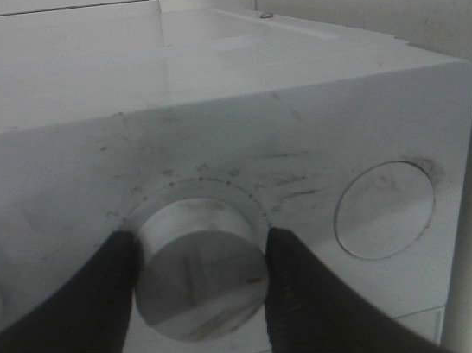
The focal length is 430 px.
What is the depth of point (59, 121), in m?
0.110
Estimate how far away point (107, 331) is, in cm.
9.0
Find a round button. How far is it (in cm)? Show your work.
Pixel: (385, 211)
Endpoints: (342, 249), (426, 170)
Span in the image = sqrt((426 - 342)**2 + (249 - 170)**2) = 115 px
True span ~ 3.6 cm
Distance from the camera = focal length * true span / span in the image = 430 * 3.6 / 115 = 13.5 cm
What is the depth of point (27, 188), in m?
0.113
